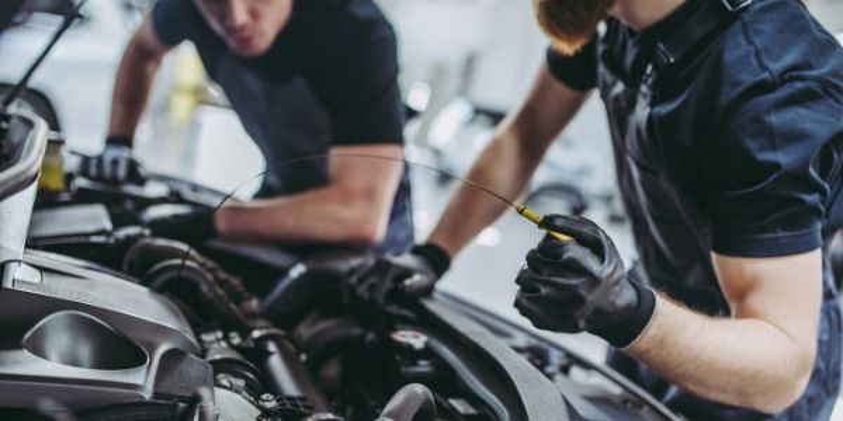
- Quick check: width of the black glove at <582, 285>?
[a] 40.8 cm
[b] 5.3 cm
[c] 20.6 cm
[d] 10.4 cm
- [d]
- Quick check: width of the shirt sleeve at <363, 87>?
[a] 6.8 cm
[b] 18.8 cm
[c] 4.1 cm
[d] 11.3 cm
- [b]
- The black glove at <582, 285> and the shirt sleeve at <363, 87>: which of them is farther from the lens?
[a] the shirt sleeve
[b] the black glove
- [a]
